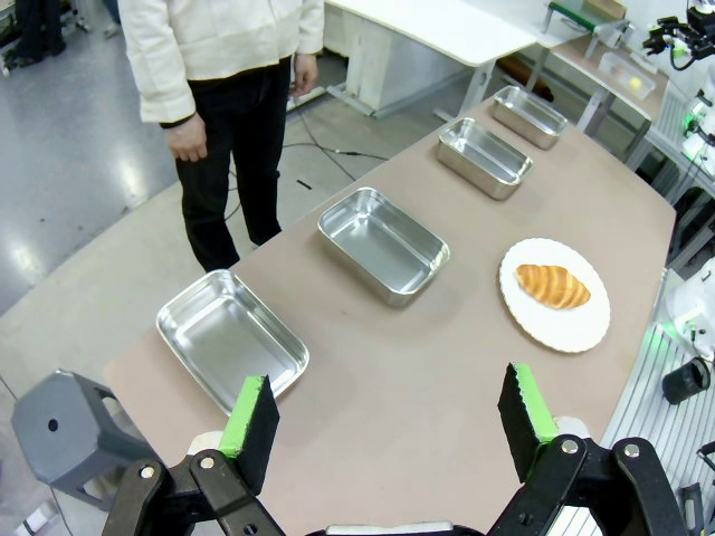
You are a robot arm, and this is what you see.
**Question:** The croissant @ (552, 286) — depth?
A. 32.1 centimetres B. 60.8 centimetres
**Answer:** B. 60.8 centimetres

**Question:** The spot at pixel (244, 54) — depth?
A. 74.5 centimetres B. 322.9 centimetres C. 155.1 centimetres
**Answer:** A. 74.5 centimetres

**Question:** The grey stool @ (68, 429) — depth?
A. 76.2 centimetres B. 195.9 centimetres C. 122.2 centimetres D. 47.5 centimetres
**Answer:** A. 76.2 centimetres

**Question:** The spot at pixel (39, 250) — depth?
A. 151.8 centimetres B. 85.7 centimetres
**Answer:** A. 151.8 centimetres

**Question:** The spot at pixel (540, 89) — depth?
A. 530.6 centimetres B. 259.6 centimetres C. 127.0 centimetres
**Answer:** B. 259.6 centimetres

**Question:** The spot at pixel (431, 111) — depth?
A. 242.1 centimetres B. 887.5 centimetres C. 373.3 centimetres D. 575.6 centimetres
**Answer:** A. 242.1 centimetres

